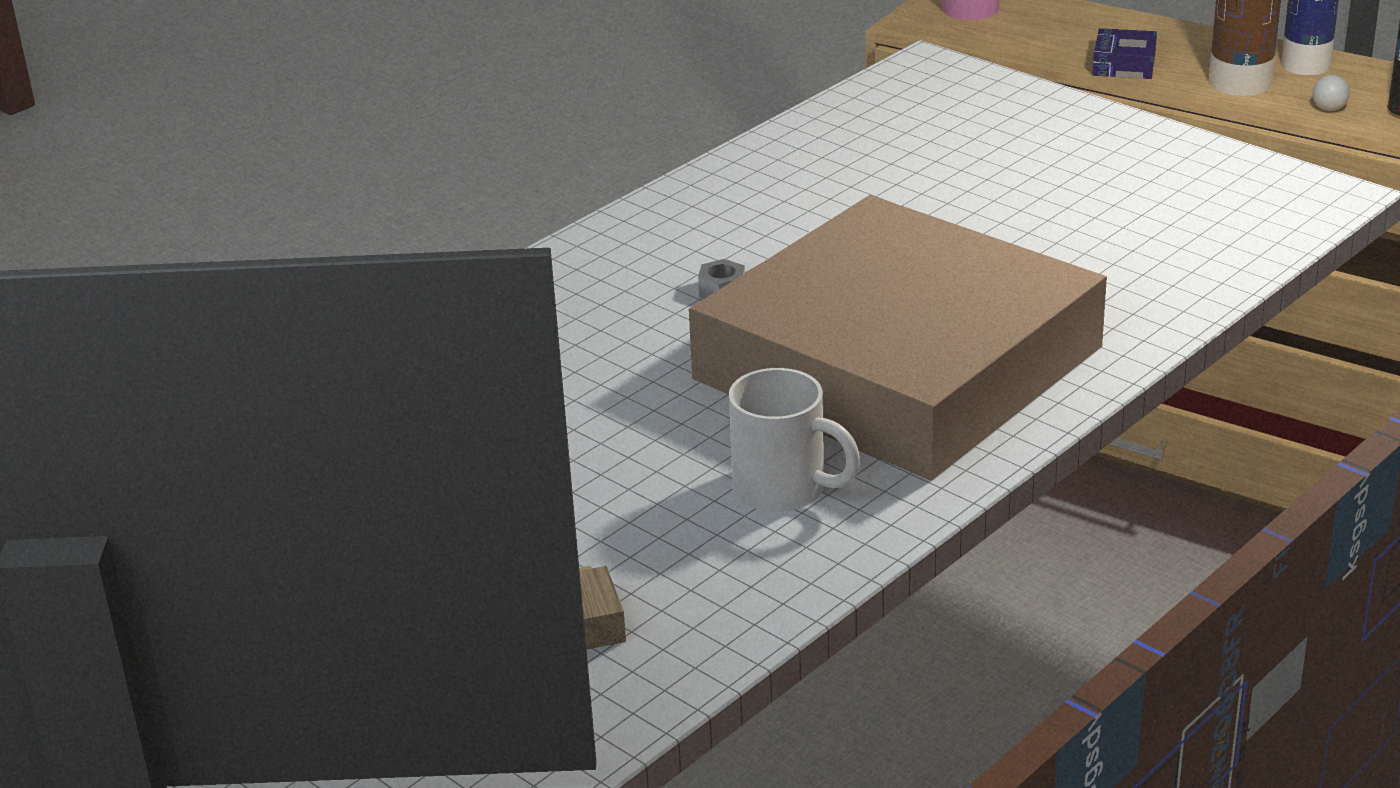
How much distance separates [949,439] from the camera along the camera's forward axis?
1681mm

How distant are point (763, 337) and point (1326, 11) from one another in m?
1.25

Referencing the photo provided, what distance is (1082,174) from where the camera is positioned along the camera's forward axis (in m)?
2.09

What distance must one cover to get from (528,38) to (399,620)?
10.418ft

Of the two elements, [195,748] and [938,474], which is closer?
[195,748]

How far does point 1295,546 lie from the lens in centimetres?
134.9

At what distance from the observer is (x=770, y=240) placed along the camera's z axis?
6.592 feet

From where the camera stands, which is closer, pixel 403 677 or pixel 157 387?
pixel 157 387

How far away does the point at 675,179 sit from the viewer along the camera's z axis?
6.949ft

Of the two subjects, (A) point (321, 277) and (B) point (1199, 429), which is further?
(B) point (1199, 429)

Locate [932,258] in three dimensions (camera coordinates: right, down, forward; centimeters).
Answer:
(19.3, -11.2, 183.1)

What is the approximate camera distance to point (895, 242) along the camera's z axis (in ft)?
6.09

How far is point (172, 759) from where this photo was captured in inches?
50.34

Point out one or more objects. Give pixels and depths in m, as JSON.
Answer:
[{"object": "box", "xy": [905, 329], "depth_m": 1.738}, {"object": "block", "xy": [601, 609], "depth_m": 1.524}]

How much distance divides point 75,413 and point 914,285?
823 mm

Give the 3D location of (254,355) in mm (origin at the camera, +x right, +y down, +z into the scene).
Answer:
(-228, -20, 1130)

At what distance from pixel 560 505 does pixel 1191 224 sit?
0.99 meters

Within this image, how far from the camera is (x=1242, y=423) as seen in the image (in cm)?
285.5
